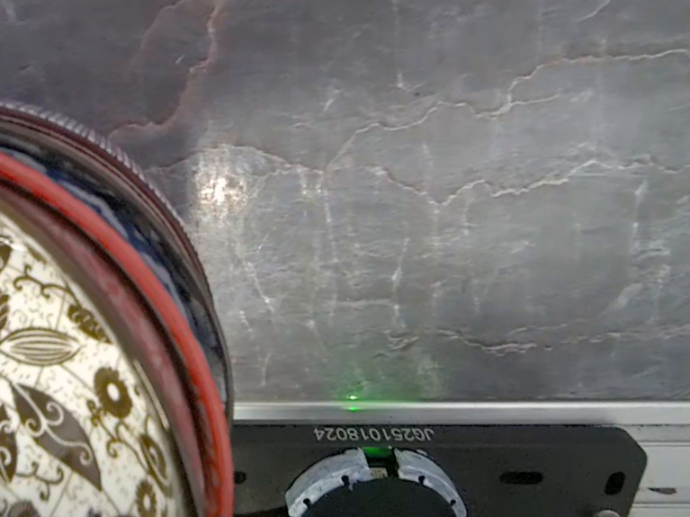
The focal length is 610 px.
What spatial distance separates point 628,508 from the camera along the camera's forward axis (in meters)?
0.282

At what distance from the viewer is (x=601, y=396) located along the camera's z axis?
0.263 m

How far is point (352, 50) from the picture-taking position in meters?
0.182

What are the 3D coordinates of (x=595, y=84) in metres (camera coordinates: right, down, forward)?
(0.069, -0.049, 0.207)

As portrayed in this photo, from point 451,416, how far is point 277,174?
0.114 m

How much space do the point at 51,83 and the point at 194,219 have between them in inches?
2.38

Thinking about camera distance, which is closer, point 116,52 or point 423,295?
point 116,52

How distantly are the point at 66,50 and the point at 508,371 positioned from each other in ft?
0.608

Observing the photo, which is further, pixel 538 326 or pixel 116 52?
pixel 538 326

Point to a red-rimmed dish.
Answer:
(121, 250)

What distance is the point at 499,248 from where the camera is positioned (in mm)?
224

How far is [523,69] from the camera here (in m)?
0.198

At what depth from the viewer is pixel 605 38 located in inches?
7.90

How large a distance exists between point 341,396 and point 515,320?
0.210 feet

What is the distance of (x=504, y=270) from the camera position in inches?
8.99

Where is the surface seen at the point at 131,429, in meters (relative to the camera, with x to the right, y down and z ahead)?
(-0.046, 0.035, 0.128)

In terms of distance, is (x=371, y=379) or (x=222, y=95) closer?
(x=222, y=95)

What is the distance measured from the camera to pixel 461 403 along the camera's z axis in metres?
0.251
